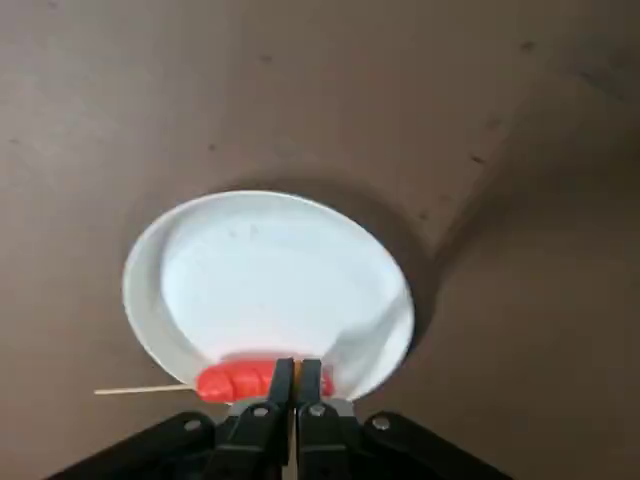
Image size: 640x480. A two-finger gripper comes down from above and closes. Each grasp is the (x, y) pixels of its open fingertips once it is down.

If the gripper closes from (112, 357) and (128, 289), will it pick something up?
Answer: No

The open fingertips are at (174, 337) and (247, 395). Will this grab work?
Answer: No

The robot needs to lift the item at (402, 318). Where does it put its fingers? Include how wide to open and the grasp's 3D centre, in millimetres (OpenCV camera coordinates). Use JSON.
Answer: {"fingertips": [[225, 337], [269, 390]], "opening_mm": 61, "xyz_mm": [-53, 90, 283]}

